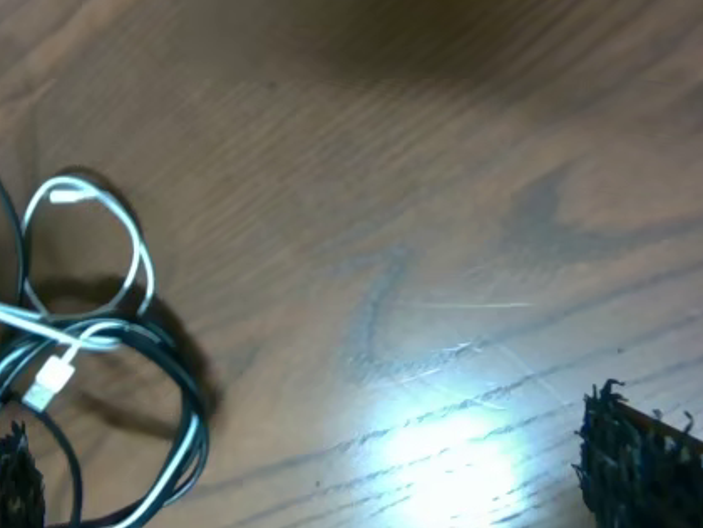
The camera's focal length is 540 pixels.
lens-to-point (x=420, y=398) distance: 25.2 cm
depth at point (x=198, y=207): 26.9 cm
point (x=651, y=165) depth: 22.1 cm
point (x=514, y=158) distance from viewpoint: 23.2 cm
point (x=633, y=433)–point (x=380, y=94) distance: 18.8 cm
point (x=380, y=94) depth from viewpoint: 24.2 cm
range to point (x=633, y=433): 8.4 cm
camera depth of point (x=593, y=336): 23.2 cm
